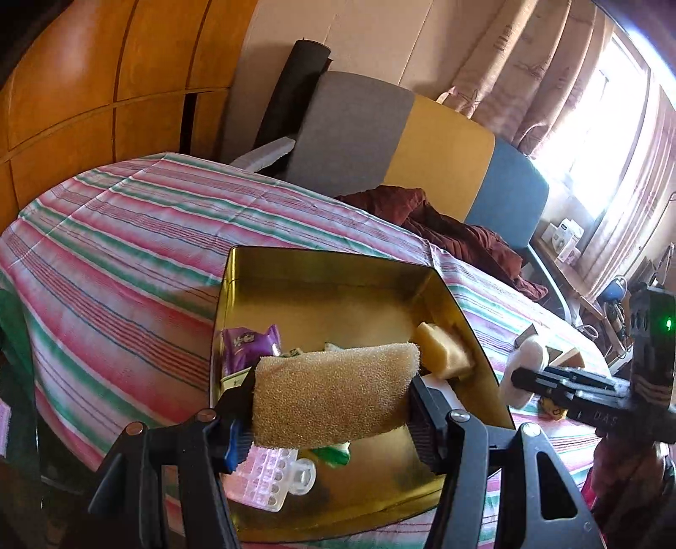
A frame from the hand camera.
Between the point at (307,275) and the point at (500,229), the nearer to the camera turns out to be the point at (307,275).
Measured from the camera, the point at (407,314) is 35 cm away.
Between the point at (206,280) and the point at (530,140), the nearer to the camera turns out to be the point at (206,280).
